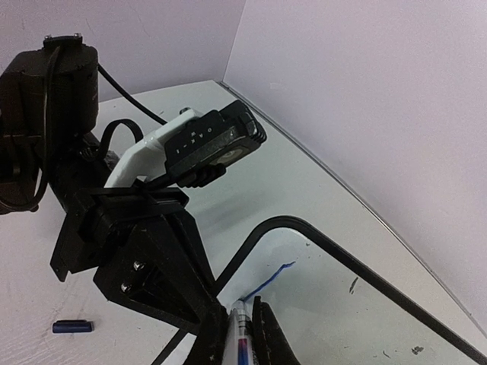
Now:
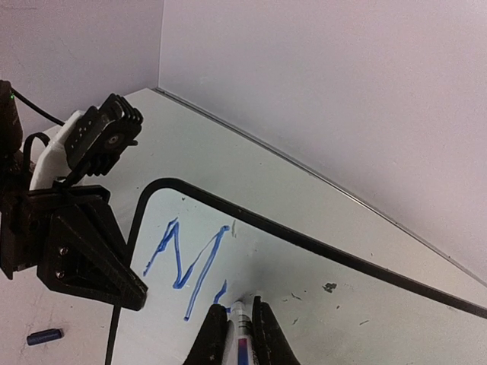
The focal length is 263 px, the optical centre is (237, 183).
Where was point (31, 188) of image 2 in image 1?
[108, 186]
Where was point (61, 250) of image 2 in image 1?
[137, 265]
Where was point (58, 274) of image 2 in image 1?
[124, 287]
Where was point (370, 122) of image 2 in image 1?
[433, 170]
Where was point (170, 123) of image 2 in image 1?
hidden
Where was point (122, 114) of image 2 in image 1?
[255, 131]
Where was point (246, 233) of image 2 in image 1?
[366, 292]
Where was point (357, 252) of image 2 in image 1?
hidden
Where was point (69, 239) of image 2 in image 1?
[152, 257]
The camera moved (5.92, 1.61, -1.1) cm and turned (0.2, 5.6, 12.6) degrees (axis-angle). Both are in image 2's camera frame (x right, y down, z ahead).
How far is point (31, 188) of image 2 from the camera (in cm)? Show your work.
Match in image 1: (108, 186)
Lens distortion: too large to triangulate
Depth ≈ 14.4 cm
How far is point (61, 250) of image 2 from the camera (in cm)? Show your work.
Match in image 1: (137, 265)
Lens distortion: too large to triangulate
Depth ≈ 14.0 cm
